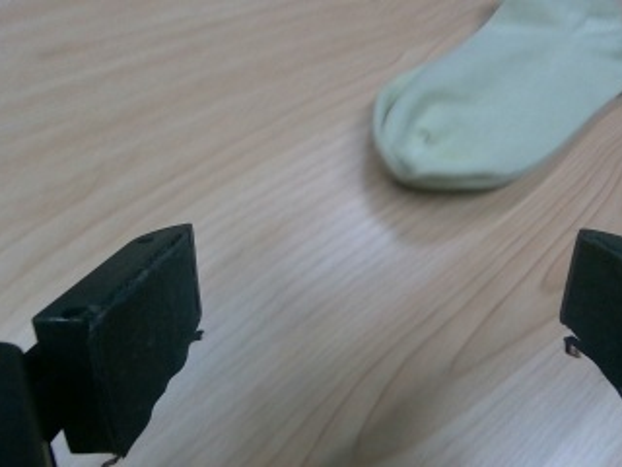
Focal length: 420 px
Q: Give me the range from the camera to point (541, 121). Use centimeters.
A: 18.6
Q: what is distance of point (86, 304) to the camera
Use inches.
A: 2.6
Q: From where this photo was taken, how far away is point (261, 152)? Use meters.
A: 0.179
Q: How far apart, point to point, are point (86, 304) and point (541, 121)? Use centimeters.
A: 19.5
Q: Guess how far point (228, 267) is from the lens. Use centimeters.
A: 14.9
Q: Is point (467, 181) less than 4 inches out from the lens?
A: No.
